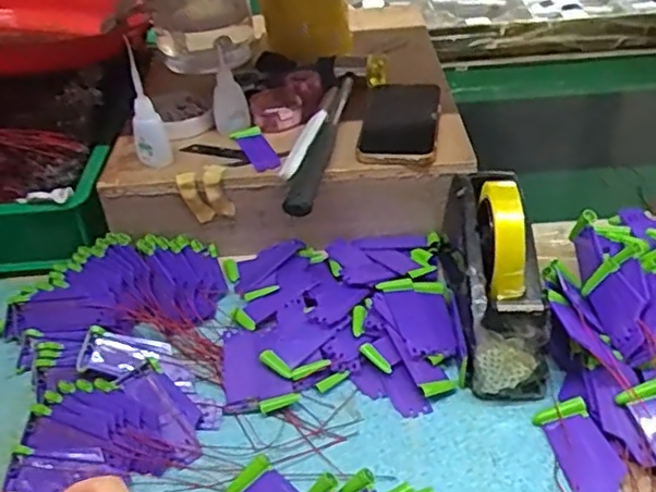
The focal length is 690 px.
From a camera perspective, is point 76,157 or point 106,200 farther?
point 76,157

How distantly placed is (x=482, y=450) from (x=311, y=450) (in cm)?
12.2

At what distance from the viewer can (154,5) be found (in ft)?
2.697

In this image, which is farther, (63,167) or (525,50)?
(525,50)

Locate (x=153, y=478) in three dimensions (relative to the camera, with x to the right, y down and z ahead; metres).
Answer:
(-0.122, 0.163, 0.486)

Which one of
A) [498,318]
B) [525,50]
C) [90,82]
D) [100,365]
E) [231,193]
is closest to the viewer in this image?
[498,318]

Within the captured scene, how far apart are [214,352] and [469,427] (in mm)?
213

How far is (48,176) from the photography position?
71.6 cm

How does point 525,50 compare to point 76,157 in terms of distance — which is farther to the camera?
point 525,50

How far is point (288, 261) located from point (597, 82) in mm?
633

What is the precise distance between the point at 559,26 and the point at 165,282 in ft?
2.372

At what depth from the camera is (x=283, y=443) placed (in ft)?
1.649

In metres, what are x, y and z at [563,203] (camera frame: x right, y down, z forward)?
(0.269, -0.049, 0.789)

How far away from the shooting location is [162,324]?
596mm

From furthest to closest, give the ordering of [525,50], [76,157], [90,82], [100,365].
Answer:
[525,50] > [90,82] > [76,157] > [100,365]

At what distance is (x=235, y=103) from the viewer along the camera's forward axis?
681mm

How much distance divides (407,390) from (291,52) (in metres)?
0.529

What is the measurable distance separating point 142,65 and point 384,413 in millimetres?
563

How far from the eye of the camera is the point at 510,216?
531mm

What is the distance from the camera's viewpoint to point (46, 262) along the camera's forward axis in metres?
0.681

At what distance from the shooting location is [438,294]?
1.961 ft

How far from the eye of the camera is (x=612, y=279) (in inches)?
22.10

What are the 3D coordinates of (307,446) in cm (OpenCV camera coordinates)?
(-1.5, 14.5, 50.2)
